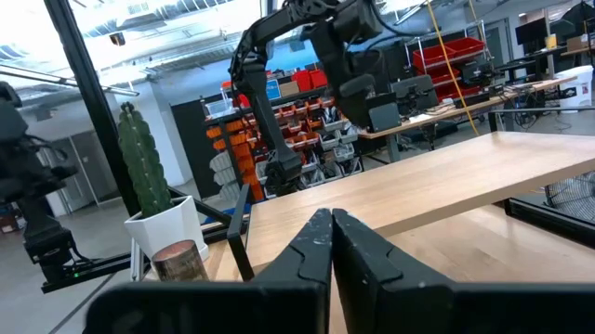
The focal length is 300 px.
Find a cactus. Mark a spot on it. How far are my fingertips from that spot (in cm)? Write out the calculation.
Where the fingertips would meet: at (328, 220), depth ≈ 10.9 cm
Cactus: at (137, 142), depth ≈ 61.1 cm
Forward = object depth − fingertip depth = 61.1 − 10.9 = 50.2 cm
Right of the fingertips ≈ -34.0 cm
Down from the fingertips ≈ -7.3 cm
Distance = √(forward² + right² + down²) = √(50.2² + (-34.0)² + (-7.3)²) = 61.1 cm
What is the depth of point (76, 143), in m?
4.850
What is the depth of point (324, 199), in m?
0.386
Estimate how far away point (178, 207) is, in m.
0.620
